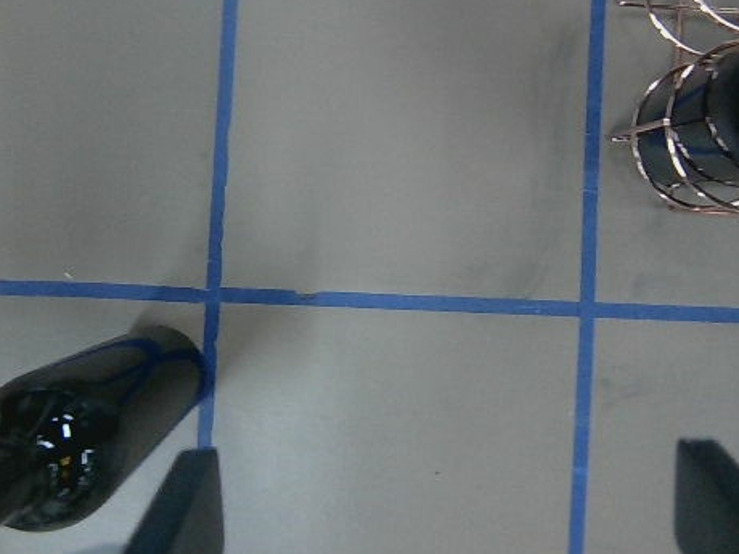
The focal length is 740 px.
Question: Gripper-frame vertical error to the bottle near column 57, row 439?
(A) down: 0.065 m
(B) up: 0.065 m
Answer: (A) down: 0.065 m

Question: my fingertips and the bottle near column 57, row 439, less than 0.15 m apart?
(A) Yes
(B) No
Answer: (B) No

